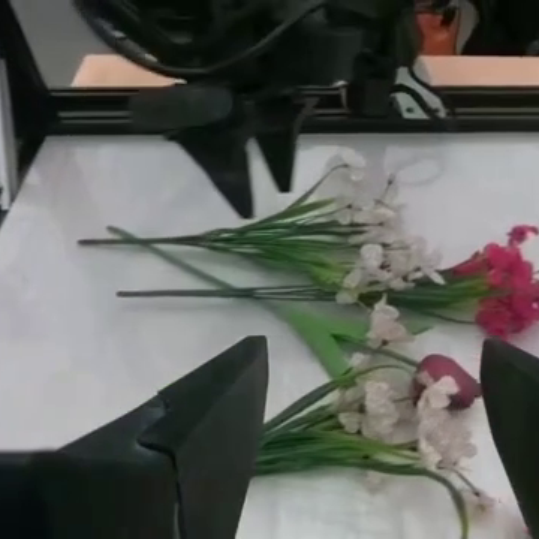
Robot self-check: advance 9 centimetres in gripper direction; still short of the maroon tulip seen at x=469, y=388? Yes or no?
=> Yes
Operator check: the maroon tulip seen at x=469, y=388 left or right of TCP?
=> Right
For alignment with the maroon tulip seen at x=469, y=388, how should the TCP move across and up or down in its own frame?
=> Right 8.0 centimetres, then down 13.0 centimetres
